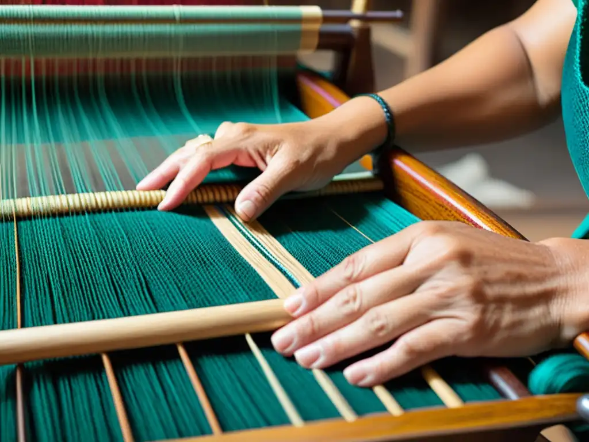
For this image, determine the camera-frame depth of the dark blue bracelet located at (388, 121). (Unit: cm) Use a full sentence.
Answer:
From the viewpoint of this photo, the dark blue bracelet located at (388, 121) is 85.8 centimetres away.
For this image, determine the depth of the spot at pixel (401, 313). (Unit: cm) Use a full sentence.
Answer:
From the viewpoint of this photo, the spot at pixel (401, 313) is 63.8 centimetres away.
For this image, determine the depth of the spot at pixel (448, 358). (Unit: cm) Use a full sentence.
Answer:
From the viewpoint of this photo, the spot at pixel (448, 358) is 65.3 centimetres away.
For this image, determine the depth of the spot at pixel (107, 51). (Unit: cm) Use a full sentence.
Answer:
From the viewpoint of this photo, the spot at pixel (107, 51) is 90.1 centimetres away.
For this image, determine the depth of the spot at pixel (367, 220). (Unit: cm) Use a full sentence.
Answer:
From the viewpoint of this photo, the spot at pixel (367, 220) is 81.4 centimetres away.
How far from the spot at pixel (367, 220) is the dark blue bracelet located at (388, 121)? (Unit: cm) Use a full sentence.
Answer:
The direct distance between the dark blue bracelet located at (388, 121) and the spot at pixel (367, 220) works out to 10.1 centimetres.
